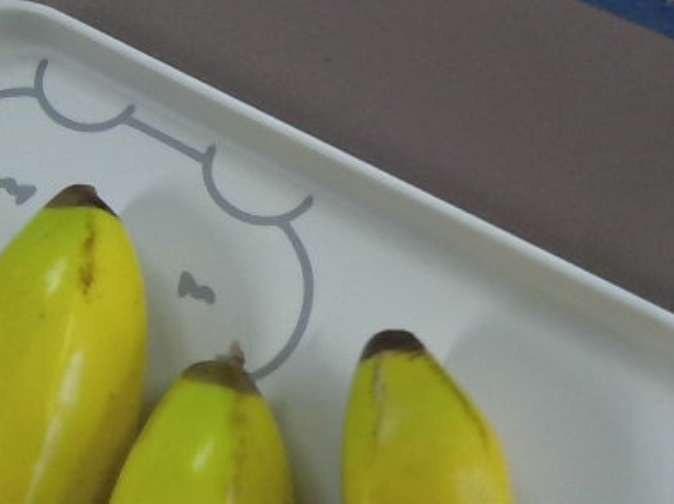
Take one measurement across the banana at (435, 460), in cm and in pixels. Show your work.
Actual size ≈ 2.9 cm
Edges: (343, 466), (503, 457)
Apparent size = √((503 − 343)² + (466 − 457)²) = 160 px
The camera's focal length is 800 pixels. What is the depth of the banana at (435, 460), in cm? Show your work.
Distance from the camera = focal length × actual size ÷ apparent size = 800 × 2.9 ÷ 160 = 14.5 cm
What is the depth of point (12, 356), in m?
0.161
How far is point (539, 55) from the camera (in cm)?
20.2
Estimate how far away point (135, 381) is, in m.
0.175
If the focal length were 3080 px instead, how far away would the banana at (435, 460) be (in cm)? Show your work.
Distance from the camera = focal length × actual size ÷ apparent size = 3080 × 2.9 ÷ 160 = 55.8 cm
